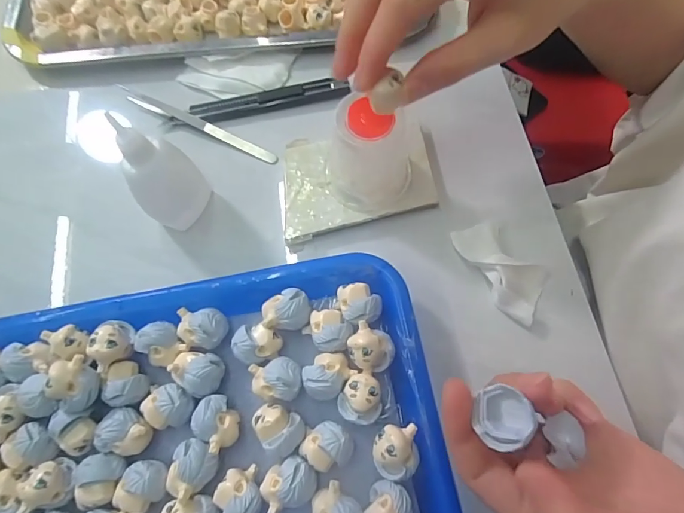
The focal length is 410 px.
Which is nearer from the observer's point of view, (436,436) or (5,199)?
(436,436)

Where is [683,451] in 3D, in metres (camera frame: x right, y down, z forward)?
(0.174, 0.099, 0.210)

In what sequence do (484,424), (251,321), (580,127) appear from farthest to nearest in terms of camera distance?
(580,127), (251,321), (484,424)

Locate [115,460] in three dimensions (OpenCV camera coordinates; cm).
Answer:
(-12.2, 11.0, 22.2)

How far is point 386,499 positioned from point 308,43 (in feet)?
1.029

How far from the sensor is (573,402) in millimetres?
183

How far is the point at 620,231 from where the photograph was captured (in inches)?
9.65

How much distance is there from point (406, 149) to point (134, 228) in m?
0.200

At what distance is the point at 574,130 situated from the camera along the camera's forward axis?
59.4cm

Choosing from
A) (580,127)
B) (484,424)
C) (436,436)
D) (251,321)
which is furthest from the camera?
(580,127)

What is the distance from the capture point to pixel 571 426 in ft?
0.570

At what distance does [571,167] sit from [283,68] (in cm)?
49.1

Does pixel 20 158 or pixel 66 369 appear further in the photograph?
pixel 20 158

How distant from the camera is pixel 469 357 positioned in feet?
0.832

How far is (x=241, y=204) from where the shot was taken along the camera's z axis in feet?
0.975

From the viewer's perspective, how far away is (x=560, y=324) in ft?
0.851

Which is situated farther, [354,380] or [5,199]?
[5,199]

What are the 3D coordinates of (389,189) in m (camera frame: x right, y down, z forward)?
(0.032, -0.045, 0.278)

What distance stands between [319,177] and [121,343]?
6.31 inches

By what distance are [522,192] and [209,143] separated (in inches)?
9.05

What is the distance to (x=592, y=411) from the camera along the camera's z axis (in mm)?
178

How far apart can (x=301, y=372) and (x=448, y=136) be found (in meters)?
0.200

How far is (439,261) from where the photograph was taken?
0.273 m
